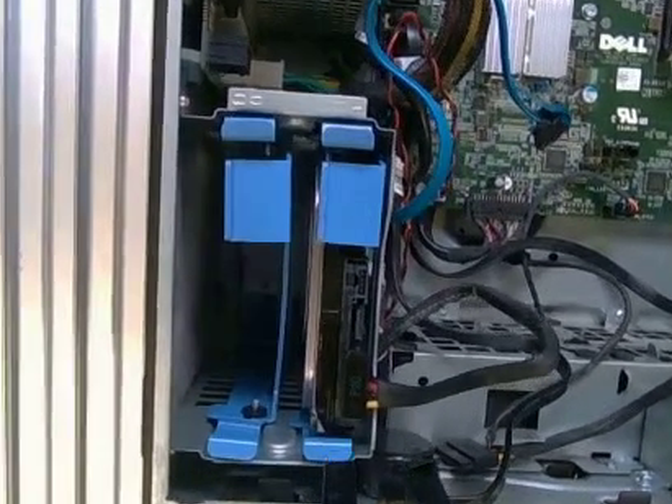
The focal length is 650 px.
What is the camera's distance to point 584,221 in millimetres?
370

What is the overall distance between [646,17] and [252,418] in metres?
0.293

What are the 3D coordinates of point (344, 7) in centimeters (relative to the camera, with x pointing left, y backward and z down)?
(-0.3, -28.3, -10.4)

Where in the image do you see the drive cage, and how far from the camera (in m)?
(295, 102), 0.208 m

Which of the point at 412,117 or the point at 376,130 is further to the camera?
the point at 412,117

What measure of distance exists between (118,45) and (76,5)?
0.095 feet

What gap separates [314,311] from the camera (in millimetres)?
219

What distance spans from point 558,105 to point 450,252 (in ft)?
0.315

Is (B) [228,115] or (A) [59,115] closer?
(B) [228,115]

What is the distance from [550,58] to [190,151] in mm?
217

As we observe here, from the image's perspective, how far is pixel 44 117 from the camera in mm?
343

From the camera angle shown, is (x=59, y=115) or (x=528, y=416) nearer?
(x=528, y=416)

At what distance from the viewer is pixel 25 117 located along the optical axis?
34.2 centimetres

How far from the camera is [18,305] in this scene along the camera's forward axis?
34.8 cm

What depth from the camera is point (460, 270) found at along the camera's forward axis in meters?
0.360

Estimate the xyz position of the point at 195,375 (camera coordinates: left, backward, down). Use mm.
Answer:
(63, -286, 55)

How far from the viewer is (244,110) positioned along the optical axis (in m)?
0.208

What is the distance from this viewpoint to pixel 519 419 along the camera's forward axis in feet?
0.915
